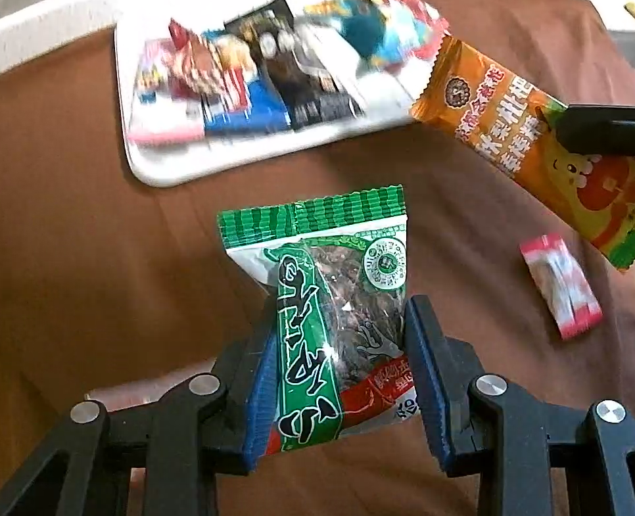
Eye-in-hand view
How far off is the point at column 486, row 97 from whoever took this picture (meters)? Roughly is fine. Number only.
0.15

Which object, the point at column 574, row 8 or the point at column 175, row 332, has more distance to the camera?
point at column 574, row 8

Which is closer to where the photo was taken from, the point at column 144, row 450 or the point at column 399, row 144?
point at column 144, row 450

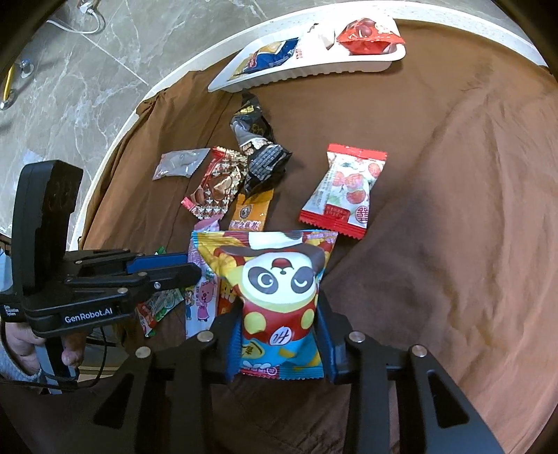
How far off is the point at column 417, row 322 from whoever took this picture (meters)? Roughly is fine. Number only.
0.10

Which object, the point at column 302, row 67 or the point at column 452, row 310, has more distance to the camera?
point at column 302, row 67

Which is closer to where the photo was taken from, the point at column 294, row 365 or the point at column 342, row 330?
point at column 342, row 330

